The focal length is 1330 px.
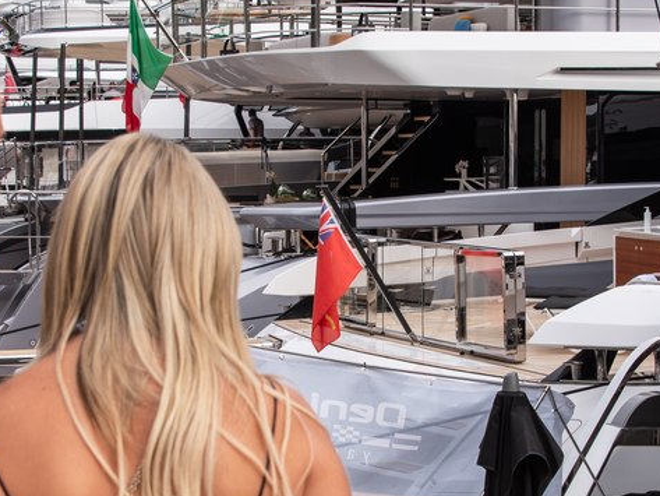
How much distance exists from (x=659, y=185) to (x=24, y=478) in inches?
648

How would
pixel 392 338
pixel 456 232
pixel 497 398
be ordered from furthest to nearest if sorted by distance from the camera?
pixel 456 232 → pixel 392 338 → pixel 497 398

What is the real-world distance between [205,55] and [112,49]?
8.34m

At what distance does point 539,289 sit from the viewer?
16.0 m

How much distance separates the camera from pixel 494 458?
4903 millimetres

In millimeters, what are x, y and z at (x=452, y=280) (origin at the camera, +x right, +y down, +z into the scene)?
(1002, 262, 10812)

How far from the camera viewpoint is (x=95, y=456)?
1907mm

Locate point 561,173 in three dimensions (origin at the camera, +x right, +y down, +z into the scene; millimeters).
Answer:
(3511, -1121, 20085)

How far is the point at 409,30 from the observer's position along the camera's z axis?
19.6 meters

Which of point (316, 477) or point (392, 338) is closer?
point (316, 477)

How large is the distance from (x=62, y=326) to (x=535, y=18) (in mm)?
18165

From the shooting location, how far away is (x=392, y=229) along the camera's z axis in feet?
56.2

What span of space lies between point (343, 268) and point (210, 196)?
24.9 feet

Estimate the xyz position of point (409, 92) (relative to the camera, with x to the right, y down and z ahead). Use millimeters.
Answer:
(1187, -2303, 19841)

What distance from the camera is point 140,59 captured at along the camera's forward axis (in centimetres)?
1588

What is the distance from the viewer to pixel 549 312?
13099 mm

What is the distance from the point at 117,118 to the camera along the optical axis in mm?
29430

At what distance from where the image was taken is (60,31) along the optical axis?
28.0 m

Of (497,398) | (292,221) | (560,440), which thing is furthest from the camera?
(292,221)

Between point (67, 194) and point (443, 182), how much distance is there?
1943 cm

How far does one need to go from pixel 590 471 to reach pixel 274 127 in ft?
78.0

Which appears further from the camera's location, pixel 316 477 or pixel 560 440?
pixel 560 440

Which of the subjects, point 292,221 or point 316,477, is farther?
point 292,221
